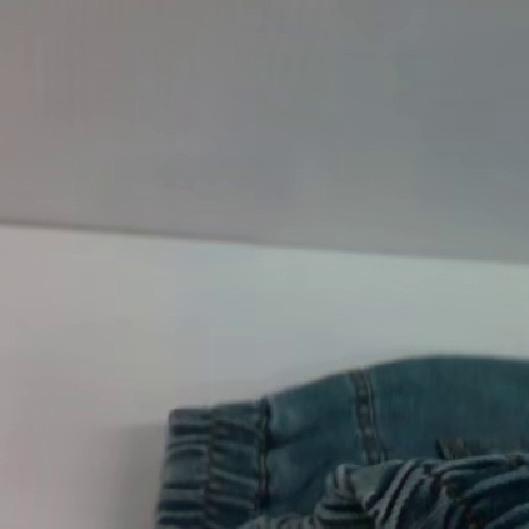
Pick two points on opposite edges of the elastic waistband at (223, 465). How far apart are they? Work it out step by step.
Real size ≈ 4.1 cm
Endpoints: (164, 464), (265, 466)
Size in the image = √((265 − 164)² + (466 − 464)²) = 101 px
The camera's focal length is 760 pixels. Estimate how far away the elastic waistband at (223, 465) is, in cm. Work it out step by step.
Distance from the camera = focal length × real size / size in the image = 760 × 4.1 / 101 = 30.9 cm
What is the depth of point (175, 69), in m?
0.360
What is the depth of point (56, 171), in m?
0.396
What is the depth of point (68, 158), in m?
0.390
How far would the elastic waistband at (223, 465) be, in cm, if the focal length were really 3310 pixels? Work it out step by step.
Distance from the camera = focal length × real size / size in the image = 3310 × 4.1 / 101 = 134.4 cm
